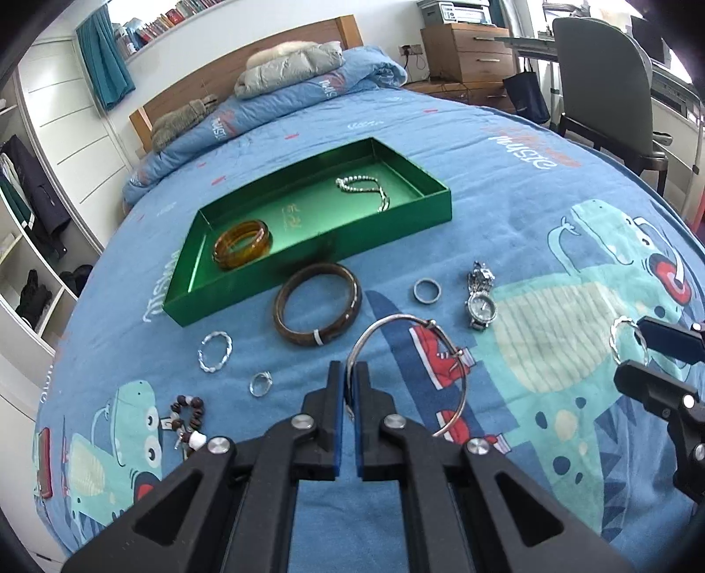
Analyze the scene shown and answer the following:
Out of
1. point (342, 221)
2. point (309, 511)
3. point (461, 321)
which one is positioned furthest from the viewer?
point (342, 221)

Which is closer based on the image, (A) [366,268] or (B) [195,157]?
(A) [366,268]

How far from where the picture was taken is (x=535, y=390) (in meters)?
0.134

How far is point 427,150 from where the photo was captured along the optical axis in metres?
0.369

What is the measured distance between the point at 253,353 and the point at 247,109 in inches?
49.13

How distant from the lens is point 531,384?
138mm

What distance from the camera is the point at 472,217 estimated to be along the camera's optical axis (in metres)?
0.241

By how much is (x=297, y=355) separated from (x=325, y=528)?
124mm

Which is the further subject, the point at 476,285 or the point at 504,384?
the point at 476,285

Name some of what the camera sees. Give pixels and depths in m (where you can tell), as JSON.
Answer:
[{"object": "thin silver bangle", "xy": [410, 366]}, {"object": "pearl strand", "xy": [364, 187]}, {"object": "green tray", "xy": [309, 260], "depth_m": 0.240}, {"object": "amber bangle", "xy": [243, 245]}, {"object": "dark bangle", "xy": [317, 304]}]

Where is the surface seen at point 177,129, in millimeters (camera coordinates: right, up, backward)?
(-837, 817, -936)

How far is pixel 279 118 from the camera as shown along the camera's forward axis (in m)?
1.004

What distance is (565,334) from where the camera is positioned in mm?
147

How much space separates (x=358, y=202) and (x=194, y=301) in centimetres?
20.9

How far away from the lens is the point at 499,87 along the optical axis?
1148mm

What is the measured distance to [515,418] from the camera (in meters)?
0.128

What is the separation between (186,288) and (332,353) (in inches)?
7.97

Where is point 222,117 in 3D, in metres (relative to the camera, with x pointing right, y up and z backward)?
(-0.598, 0.850, -0.967)
